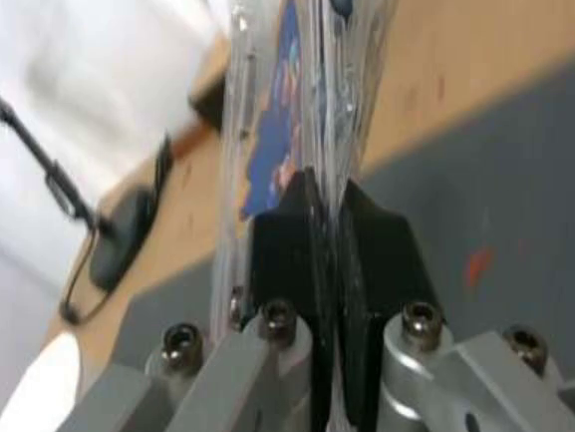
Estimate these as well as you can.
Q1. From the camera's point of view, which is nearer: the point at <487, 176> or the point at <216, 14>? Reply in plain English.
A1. Of the point at <487, 176> and the point at <216, 14>, nearest the camera position is the point at <487, 176>.

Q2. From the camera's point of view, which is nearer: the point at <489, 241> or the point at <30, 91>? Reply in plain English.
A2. Of the point at <489, 241> and the point at <30, 91>, nearest the camera position is the point at <489, 241>.

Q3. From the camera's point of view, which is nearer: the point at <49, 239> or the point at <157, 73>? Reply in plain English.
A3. Of the point at <49, 239> and the point at <157, 73>, nearest the camera position is the point at <157, 73>.

